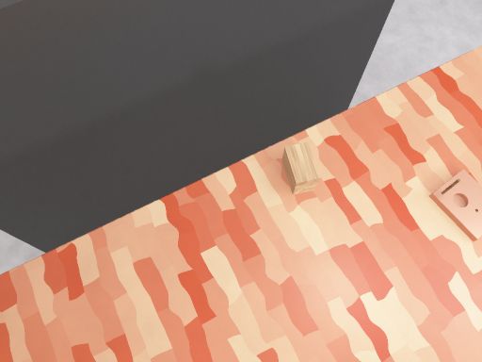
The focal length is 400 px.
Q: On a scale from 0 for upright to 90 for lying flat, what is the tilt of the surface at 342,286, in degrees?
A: 90
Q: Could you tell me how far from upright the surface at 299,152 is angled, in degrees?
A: 90
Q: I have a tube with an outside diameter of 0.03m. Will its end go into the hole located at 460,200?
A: No.
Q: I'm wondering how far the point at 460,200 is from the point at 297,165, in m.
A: 0.26
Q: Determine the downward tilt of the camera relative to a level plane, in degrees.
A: 67
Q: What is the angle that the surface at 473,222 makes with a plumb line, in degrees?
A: 90
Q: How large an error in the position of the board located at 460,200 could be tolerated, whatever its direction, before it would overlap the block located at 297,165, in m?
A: 0.17
